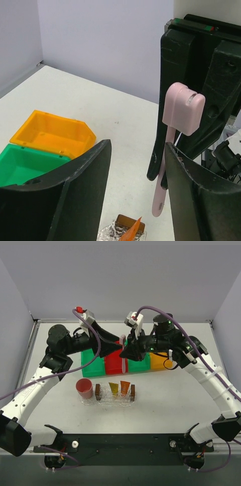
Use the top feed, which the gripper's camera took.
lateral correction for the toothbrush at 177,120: Right
